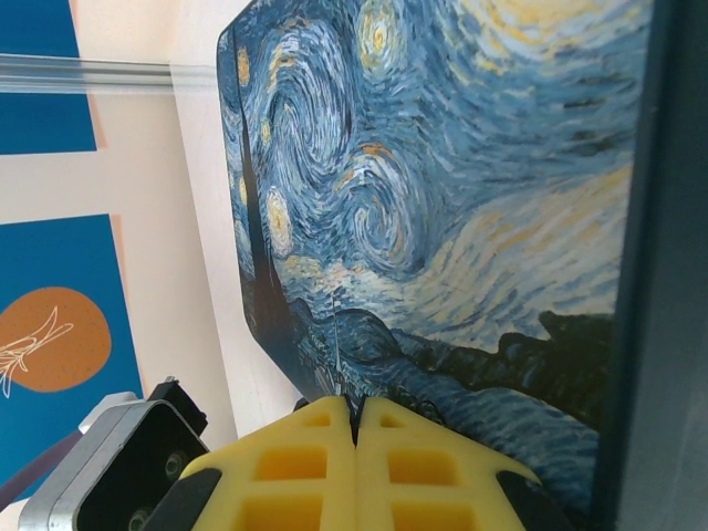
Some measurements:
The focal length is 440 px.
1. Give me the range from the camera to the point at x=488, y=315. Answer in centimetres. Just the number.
6.7
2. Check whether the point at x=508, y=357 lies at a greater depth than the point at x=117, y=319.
no
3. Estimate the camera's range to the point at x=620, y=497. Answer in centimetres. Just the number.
5.5
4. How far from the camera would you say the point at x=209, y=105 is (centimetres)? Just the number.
51.6
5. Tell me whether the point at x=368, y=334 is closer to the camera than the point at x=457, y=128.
no
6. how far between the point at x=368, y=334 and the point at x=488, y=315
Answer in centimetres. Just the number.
3.9
